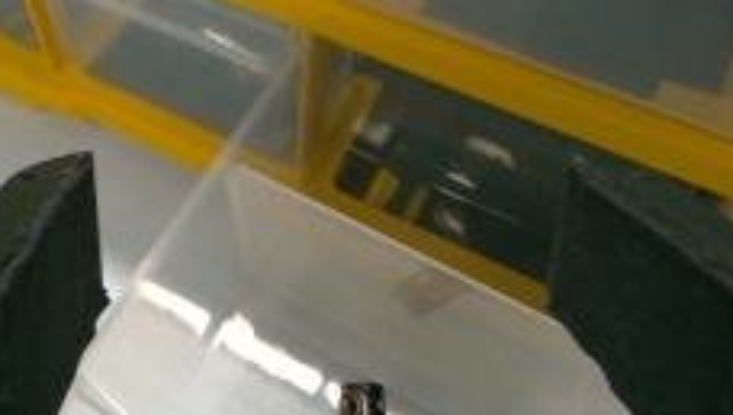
The camera sees the spot at pixel column 506, row 178 at a depth of 243 mm.
As the crow flies, the spot at pixel column 278, row 371 to the spot at pixel column 262, row 204 is 80 mm.
The spot at pixel column 615, row 326 lies at roughly 96 mm from the camera.
Relative to the camera, the spot at pixel column 262, row 204 sits at a depth of 199 mm.
Of the spot at pixel column 696, row 123 and the spot at pixel column 278, row 371, nearest the camera position is the spot at pixel column 696, row 123.
